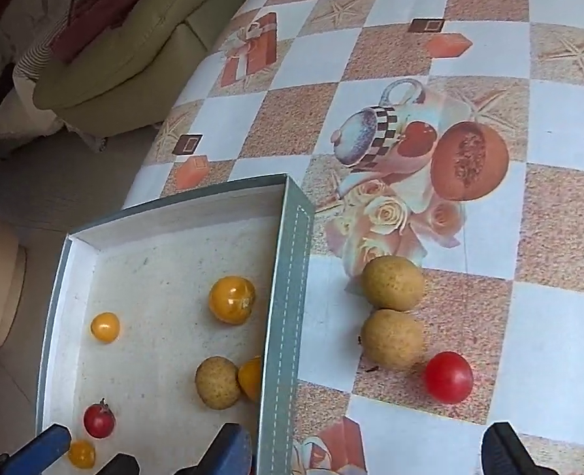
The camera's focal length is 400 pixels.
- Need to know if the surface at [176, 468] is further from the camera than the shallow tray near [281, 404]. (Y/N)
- Y.
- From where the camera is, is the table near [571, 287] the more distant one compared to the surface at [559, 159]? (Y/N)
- N.
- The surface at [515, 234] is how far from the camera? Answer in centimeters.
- 16.7cm.
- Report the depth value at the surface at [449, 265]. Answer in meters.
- 0.178m.
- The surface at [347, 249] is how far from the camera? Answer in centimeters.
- 20.8cm.
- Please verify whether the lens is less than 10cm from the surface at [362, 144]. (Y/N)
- N.
